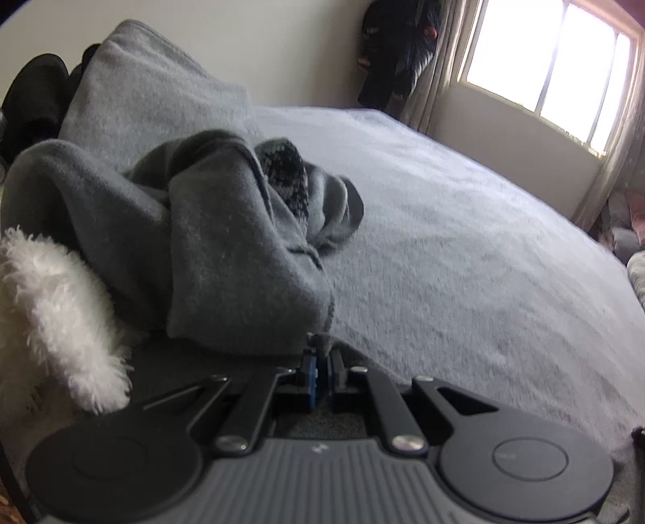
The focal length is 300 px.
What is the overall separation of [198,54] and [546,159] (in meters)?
2.333

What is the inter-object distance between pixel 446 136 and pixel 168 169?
7.964 feet

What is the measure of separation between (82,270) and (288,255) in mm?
102

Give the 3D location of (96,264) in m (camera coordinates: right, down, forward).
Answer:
(-0.097, -0.009, 0.105)

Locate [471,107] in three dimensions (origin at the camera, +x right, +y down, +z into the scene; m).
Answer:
(1.158, -1.351, 1.813)

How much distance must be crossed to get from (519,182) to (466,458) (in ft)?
8.043

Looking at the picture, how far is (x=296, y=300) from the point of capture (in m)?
0.155

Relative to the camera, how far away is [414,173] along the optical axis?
0.636m

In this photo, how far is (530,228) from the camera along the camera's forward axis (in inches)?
23.91

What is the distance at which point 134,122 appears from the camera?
0.195 m

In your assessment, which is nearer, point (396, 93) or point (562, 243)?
point (562, 243)

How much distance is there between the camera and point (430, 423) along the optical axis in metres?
0.074

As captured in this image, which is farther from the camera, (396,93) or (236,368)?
(396,93)

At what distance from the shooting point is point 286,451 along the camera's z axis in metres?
0.057

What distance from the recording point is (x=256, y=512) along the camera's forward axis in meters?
0.039

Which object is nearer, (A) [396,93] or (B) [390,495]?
(B) [390,495]

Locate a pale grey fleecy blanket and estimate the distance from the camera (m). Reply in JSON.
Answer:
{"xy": [464, 250], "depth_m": 0.376}

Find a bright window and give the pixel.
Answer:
(544, 61)

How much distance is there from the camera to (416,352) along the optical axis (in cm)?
21.2
